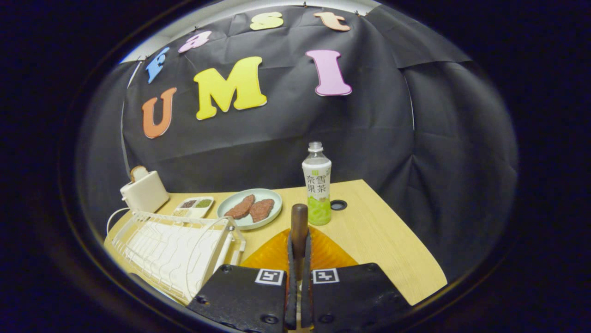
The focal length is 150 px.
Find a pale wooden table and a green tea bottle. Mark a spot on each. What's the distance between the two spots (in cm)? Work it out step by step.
Pale wooden table: pixel (378, 236), depth ≈ 26.6 cm
Green tea bottle: pixel (316, 185), depth ≈ 29.2 cm
Gap in the image plane ≈ 19.6 cm
Depth gap = 29.2 − 26.6 = 2.6 cm
Total distance = √(gap in the image plane² + depth gap²) = √(19.6² + 2.6²) = 19.8 cm
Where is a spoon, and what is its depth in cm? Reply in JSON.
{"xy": [299, 224], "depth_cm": 11.2}
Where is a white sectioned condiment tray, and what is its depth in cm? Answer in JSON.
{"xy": [194, 206], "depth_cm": 42.7}
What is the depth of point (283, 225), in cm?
35.4
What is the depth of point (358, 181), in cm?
57.0
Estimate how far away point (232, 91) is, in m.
0.508
